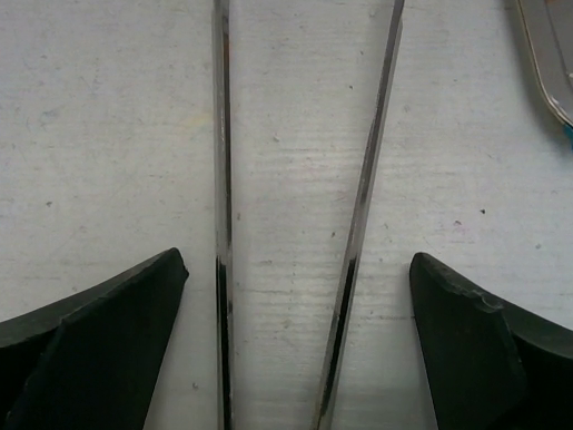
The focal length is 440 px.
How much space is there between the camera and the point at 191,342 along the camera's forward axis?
0.15 metres

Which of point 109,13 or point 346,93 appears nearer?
point 346,93

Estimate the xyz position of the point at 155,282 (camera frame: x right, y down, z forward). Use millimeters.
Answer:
(-39, 20, 132)

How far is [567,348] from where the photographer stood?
7.1 centimetres

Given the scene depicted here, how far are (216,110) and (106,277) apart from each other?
7.5 centimetres

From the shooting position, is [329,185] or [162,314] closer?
[162,314]

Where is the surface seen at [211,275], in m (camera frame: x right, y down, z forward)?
(-0.026, 0.021, 0.154)

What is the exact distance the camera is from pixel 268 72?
18.0cm

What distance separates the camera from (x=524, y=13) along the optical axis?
17.2 cm

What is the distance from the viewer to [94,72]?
0.607 feet

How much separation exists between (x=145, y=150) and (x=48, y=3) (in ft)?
0.30

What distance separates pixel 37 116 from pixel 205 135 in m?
0.07

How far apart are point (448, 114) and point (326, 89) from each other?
0.05 metres

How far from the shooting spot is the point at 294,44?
0.18 metres

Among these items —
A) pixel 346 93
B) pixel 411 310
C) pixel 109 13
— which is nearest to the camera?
pixel 411 310

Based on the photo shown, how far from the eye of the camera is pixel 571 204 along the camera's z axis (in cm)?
15.4

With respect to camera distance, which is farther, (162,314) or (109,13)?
(109,13)

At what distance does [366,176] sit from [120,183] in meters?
0.09

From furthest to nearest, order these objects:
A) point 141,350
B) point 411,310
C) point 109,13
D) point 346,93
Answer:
point 109,13 → point 346,93 → point 411,310 → point 141,350

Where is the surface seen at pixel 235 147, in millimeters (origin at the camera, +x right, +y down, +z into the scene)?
(-20, -26, 170)

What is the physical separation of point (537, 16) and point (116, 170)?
18.2cm

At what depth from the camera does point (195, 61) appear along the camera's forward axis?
184 millimetres

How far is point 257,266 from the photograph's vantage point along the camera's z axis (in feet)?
0.50
